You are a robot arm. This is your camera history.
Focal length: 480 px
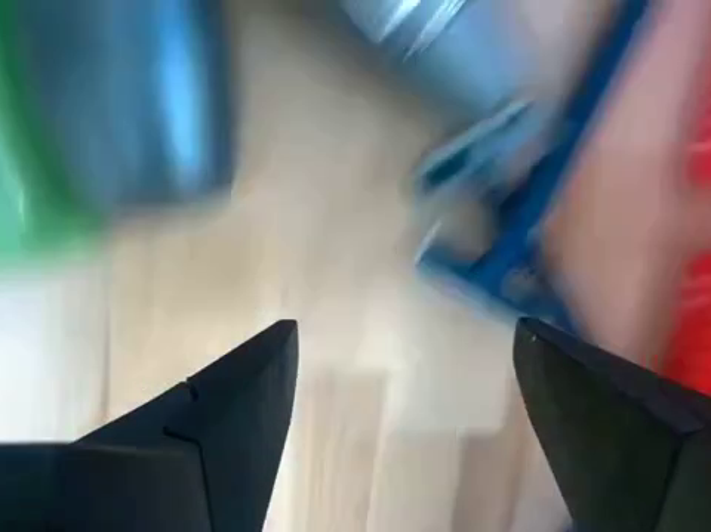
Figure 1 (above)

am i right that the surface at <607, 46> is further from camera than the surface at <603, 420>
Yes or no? Yes
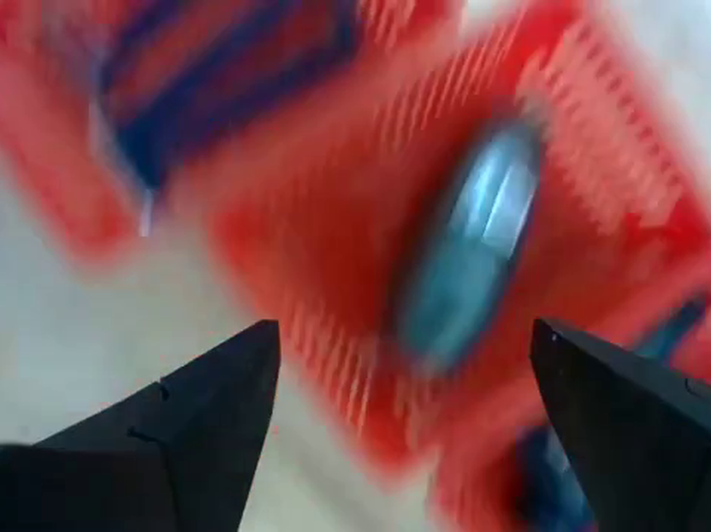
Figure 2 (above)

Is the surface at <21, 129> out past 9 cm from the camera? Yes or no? Yes
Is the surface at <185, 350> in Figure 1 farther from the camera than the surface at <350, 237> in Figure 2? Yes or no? No
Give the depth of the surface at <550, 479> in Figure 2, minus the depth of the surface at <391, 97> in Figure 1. 6.2 cm
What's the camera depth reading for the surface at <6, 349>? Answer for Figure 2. 21.1 cm
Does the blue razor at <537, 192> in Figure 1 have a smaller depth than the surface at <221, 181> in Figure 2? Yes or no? Yes
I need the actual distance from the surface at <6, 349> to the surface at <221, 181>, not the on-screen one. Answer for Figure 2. 11.9 cm
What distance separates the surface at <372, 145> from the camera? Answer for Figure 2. 20.6 cm
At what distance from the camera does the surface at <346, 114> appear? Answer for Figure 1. 14.0 cm
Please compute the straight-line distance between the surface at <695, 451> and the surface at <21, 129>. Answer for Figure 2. 24.5 cm
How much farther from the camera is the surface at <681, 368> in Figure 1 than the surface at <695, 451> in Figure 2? 9.5 cm
